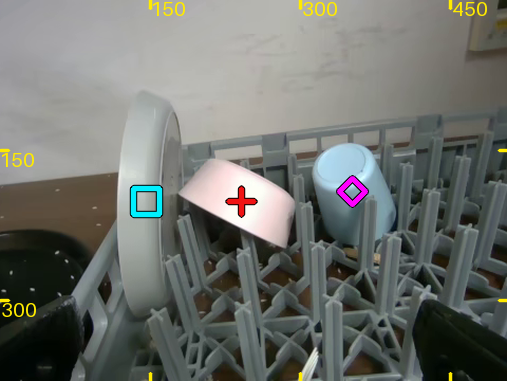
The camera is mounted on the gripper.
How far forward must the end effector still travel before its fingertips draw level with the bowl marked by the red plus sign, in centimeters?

18.9 cm.

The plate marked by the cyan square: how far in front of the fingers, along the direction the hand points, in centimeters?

13.7 cm.

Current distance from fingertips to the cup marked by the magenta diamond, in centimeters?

22.8 cm.

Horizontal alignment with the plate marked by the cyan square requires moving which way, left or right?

Left.

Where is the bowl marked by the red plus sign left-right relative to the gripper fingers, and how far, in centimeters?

Left: 0.3 cm.

